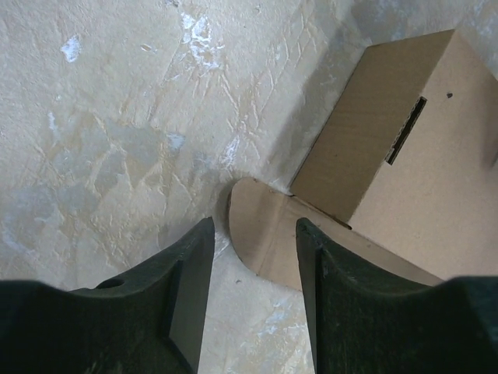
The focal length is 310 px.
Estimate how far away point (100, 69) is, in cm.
12.6
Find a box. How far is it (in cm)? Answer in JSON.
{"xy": [400, 167], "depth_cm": 12.8}
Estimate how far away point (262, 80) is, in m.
0.152
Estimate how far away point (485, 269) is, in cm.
17.4
